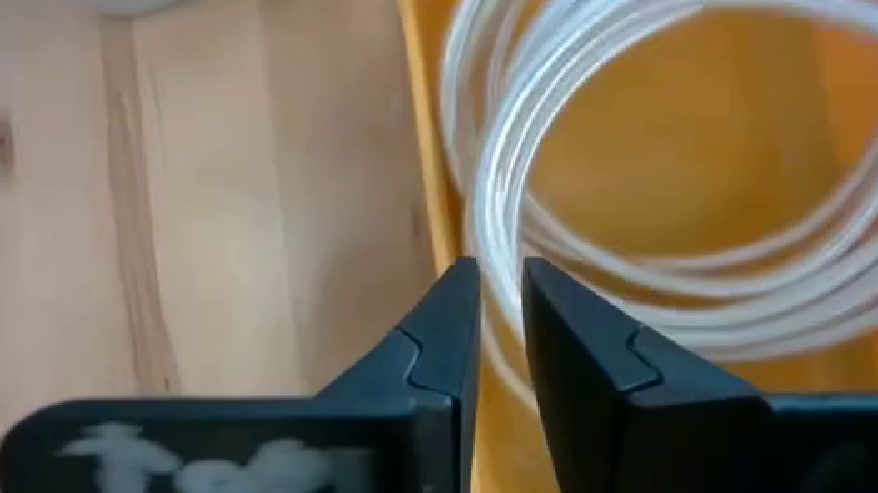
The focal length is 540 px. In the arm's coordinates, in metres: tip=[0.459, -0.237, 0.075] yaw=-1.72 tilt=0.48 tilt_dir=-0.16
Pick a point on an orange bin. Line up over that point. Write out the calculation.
Orange bin: at (705, 142)
Where the gripper would land: (505, 286)
Error right in the picture ≈ 0.068 m
Error up in the picture ≈ 0.045 m
Picture right, in the arm's axes = (cos(yaw), sin(yaw)) = (cos(-1.72), sin(-1.72)) = (-0.149, -0.989)
Picture up, in the arm's axes = (-sin(yaw), cos(yaw)) = (0.989, -0.149)
Move = error right × picture right + error up × picture up = 0.068 × (-0.149, -0.989) + 0.045 × (0.989, -0.149) = (0.034, -0.074) m
Target = tip + move = (0.459, -0.237) + (0.034, -0.074) = (0.493, -0.311) m
Distance to move = √(0.034² + (-0.074)²) = 0.081 m
Lined up to begin with (within 0.02 m)? 0.081 ≥ 0.02, so no
